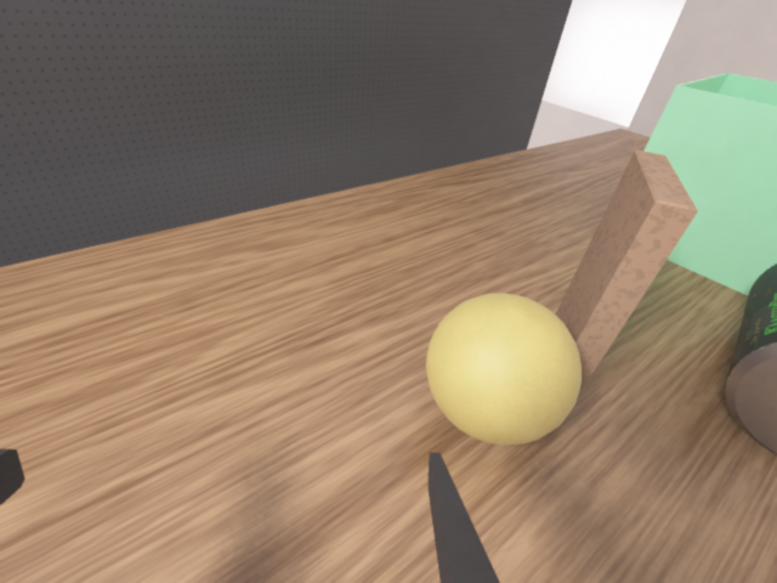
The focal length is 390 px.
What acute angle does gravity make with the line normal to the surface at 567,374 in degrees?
51

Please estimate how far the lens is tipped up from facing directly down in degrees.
51

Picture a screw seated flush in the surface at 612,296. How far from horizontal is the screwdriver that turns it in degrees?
0

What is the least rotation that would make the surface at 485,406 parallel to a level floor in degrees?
75

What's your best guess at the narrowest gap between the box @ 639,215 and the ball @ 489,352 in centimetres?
0.6

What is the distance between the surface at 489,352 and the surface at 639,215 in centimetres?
7.8

